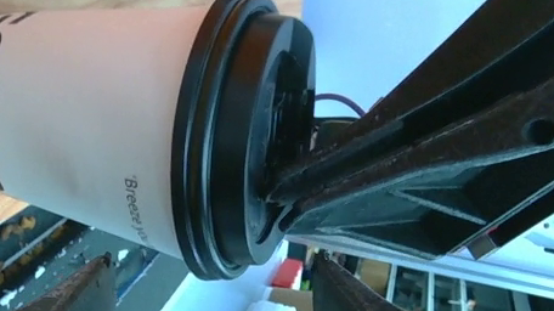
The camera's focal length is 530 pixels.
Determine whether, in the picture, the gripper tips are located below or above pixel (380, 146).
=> The gripper tips appear below pixel (380, 146) in the picture.
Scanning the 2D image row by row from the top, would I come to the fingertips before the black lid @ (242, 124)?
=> No.
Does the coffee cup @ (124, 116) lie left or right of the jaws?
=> For the coffee cup @ (124, 116), it's left.
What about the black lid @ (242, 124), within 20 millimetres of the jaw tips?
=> No.
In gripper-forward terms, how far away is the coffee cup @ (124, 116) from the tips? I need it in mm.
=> Around 25 millimetres forward.
